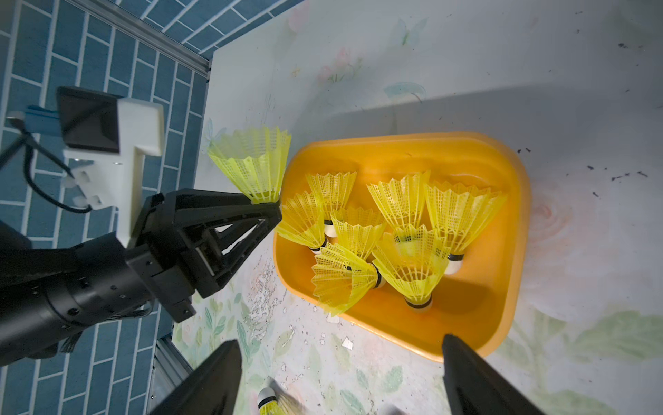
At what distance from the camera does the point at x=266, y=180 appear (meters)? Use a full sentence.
The point at x=266, y=180 has a depth from the camera of 0.190 m.

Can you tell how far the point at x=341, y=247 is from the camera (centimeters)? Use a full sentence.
Relative to the camera, the point at x=341, y=247 sits at a depth of 23.5 cm.

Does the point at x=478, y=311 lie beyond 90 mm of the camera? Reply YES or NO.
YES

